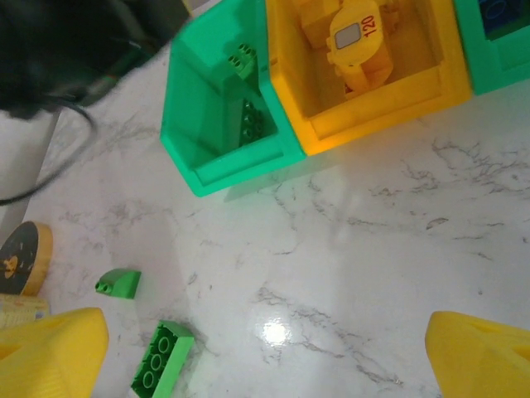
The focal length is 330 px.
### Camera view: the long green brick left or right of the gripper? Return JSON.
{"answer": "left"}

### Gripper needs to face the yellow-orange bin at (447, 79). What's the shift across and up/down? [metres] Return JSON. Use signs: + is left and up.
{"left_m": -0.115, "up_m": 0.057}

### How far is the labelled orange cylinder in front of your fingers, counting only the gripper's forward direction? [metres] Return JSON.
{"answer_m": 0.196}

### Gripper needs to go left or right to reach the labelled orange cylinder? Return JSON.
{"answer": "right"}

